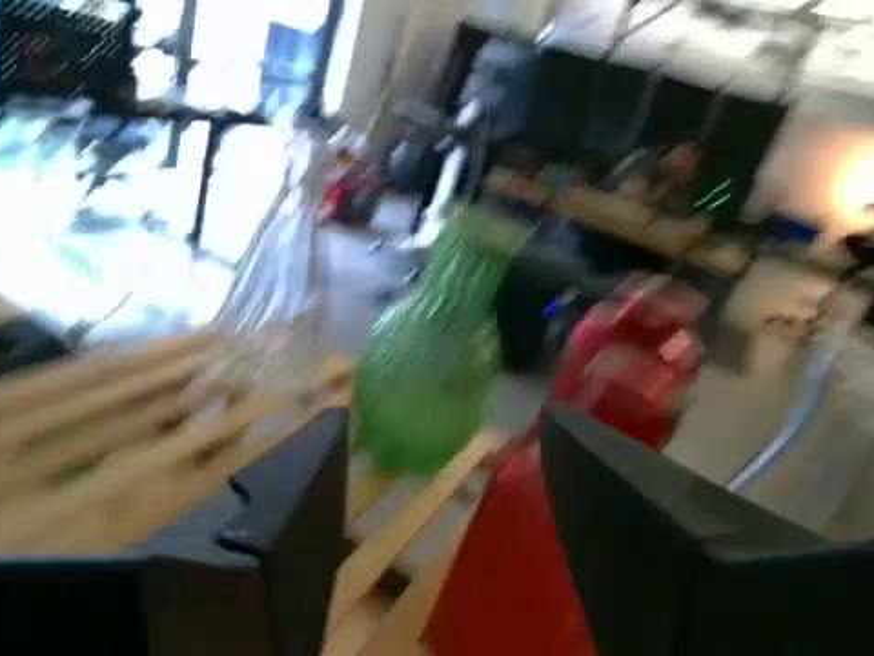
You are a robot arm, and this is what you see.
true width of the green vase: 62 mm.
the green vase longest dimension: 135 mm.
